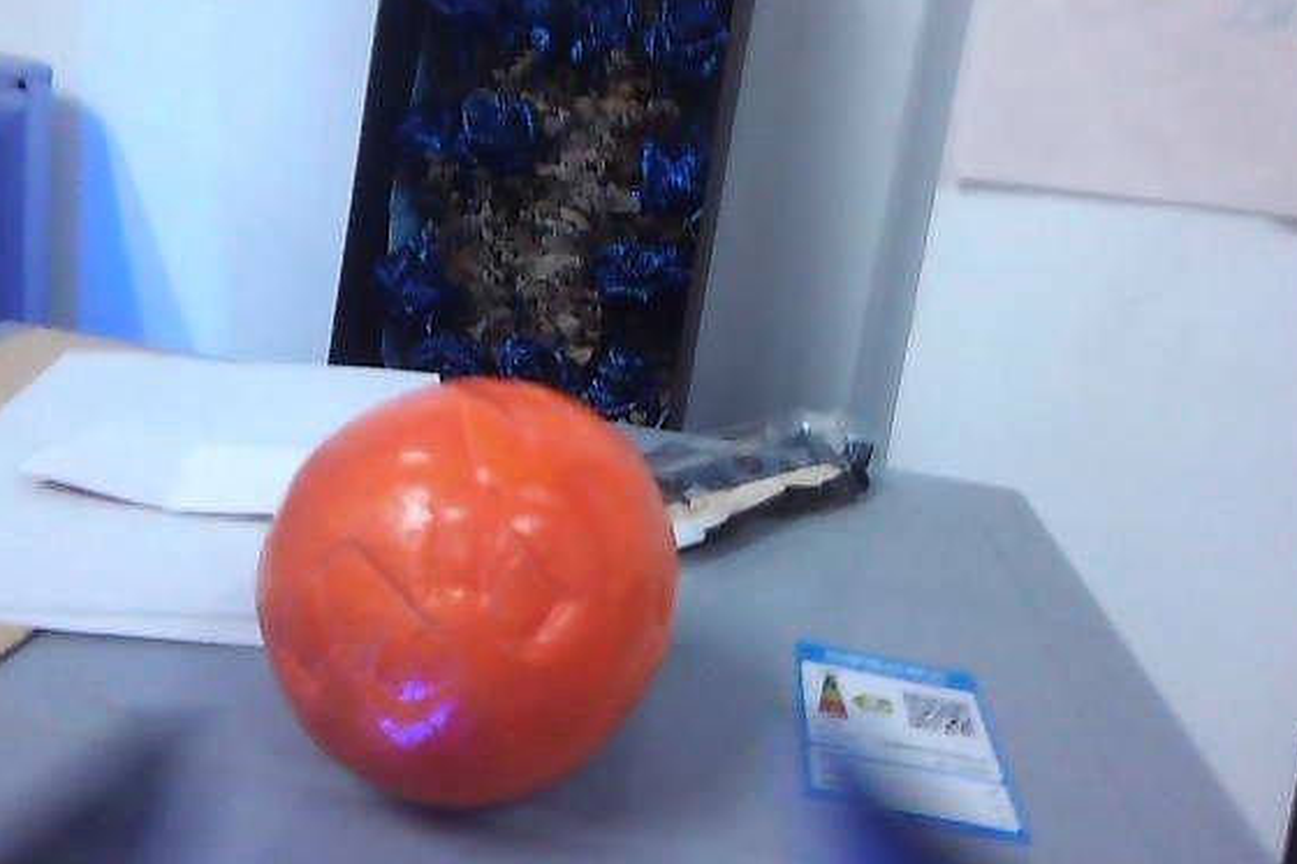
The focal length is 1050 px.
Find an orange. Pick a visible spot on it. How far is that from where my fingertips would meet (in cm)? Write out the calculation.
Where the fingertips would meet: pixel (503, 716), depth ≈ 9.6 cm
Orange: pixel (466, 566), depth ≈ 16.8 cm
Forward = object depth − fingertip depth = 16.8 − 9.6 = 7.2 cm
Right of the fingertips ≈ -1.3 cm
Down from the fingertips ≈ 0.4 cm
Total distance = √(forward² + right² + down²) = √(7.2² + (-1.3)² + 0.4²) = 7.3 cm
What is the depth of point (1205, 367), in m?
0.516
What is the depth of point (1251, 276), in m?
0.506
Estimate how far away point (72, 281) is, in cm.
80.6
